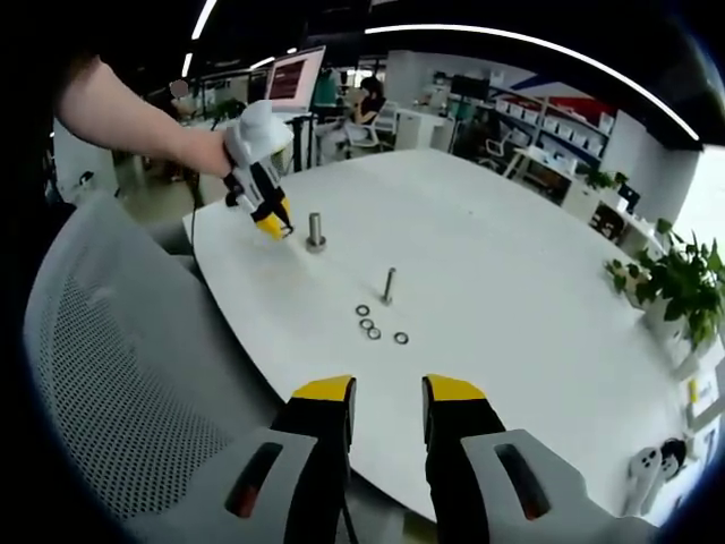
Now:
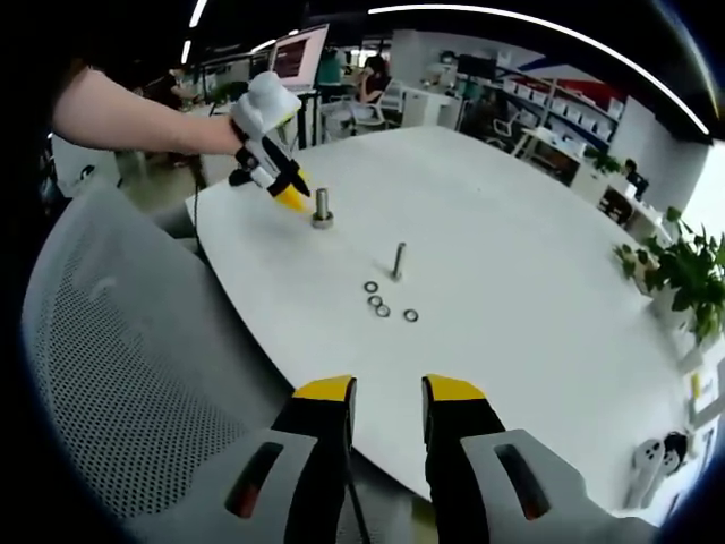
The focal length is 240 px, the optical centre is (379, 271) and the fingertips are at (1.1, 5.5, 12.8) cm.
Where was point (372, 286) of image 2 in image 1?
[363, 309]
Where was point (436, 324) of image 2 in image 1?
[427, 344]
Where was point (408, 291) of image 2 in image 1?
[399, 315]
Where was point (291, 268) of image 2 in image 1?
[284, 292]
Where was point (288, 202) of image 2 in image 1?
[268, 229]
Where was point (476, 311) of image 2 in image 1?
[466, 331]
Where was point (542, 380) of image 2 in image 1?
[534, 395]
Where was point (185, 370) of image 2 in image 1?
[181, 385]
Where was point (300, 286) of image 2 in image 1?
[294, 309]
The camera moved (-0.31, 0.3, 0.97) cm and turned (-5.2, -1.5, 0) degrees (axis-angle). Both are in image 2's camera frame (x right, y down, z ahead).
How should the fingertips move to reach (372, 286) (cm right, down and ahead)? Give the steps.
Match in image 1: (363, 309)
Lens distortion: small
Corrected for the turn = (363, 309) rotated by (5.2, 1.5, 0) degrees = (369, 287)
Parallax in x = 369 − 372 = -3 px, too small to triangulate
Depth by eye ≈ 31.3 cm
Right of the camera = (x − centre x) × depth / focal length = (372 − 379) × 31.3 / 240 = -0.9 cm
Down from the camera = (y − centre y) × depth / focal length = (286 − 271) × 31.3 / 240 = 2.0 cm
Offset = (right, down, depth) − fingertips = (-0.9, 2.0, 31.3) − (1.1, 5.5, 12.8) = (-2.0, -3.5, 18.5) cm
Between the fingers? no
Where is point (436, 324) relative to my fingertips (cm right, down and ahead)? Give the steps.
Match in image 1: (427, 344)
Lens distortion: small
Corrected for the turn = (427, 344) rotated by (5.2, 1.5, 0) degrees = (432, 321)
Parallax in x = 432 − 436 = -4 px, too small to triangulate
Depth by eye ≈ 28.0 cm
Right of the camera ≈ 6.9 cm
Down from the camera ≈ 6.5 cm
Offset = (right, down, depth) − fingertips = (6.9, 6.5, 28.0) − (1.1, 5.5, 12.8) = (5.8, 1.0, 15.2) cm
Between the fingers? no
